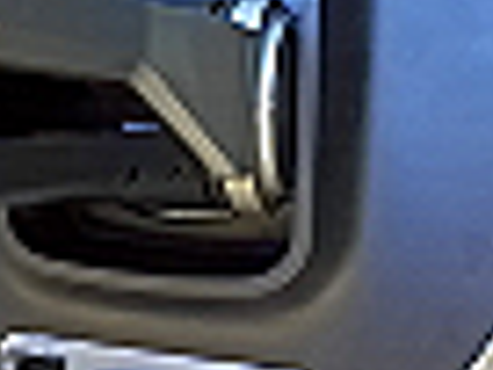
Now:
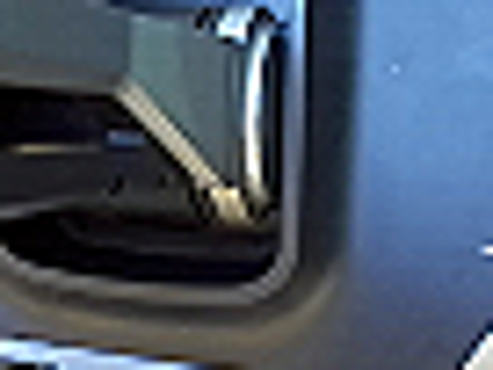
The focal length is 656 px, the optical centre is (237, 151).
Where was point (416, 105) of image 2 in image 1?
[429, 96]
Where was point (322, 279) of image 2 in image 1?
[336, 271]
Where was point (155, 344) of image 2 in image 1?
[165, 337]
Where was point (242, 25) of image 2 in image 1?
[257, 12]
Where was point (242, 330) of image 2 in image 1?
[255, 322]
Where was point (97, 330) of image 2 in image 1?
[108, 323]
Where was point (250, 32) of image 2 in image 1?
[264, 21]
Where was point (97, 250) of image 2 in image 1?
[108, 243]
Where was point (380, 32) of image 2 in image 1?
[393, 23]
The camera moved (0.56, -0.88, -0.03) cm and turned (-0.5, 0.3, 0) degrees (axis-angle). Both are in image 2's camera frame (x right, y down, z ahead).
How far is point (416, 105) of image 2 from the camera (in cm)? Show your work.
Match in image 1: (429, 96)
Lens distortion: small
Without the rotation = (429, 96) rotated by (0.5, -0.3, 0) degrees = (425, 90)
Disparity in y = 90 − 105 = -15 px
Pixels from centre = 90 − 151 = -61 px
Depth = (focal length × move down − pixels from centre × move ahead) ÷ disparity = (656 × (-0.88) − (-61) × (-0.03)) ÷ (-15) = (-577.28 − 1.83) ÷ (-15) = -579.11 ÷ (-15) = 38.6 cm
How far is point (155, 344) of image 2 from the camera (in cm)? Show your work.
Match in image 1: (165, 337)
Lens distortion: small
Without the rotation = (165, 337) rotated by (0.5, -0.3, 0) degrees = (162, 331)
Disparity in y = 331 − 344 = -13 px
Pixels from centre = 331 − 151 = 180 px
Depth = (focal length × move down − pixels from centre × move ahead) ÷ disparity = (656 × (-0.88) − 180 × (-0.03)) ÷ (-13) = (-577.28 − (-5.4)) ÷ (-13) = -571.88 ÷ (-13) = 44.0 cm
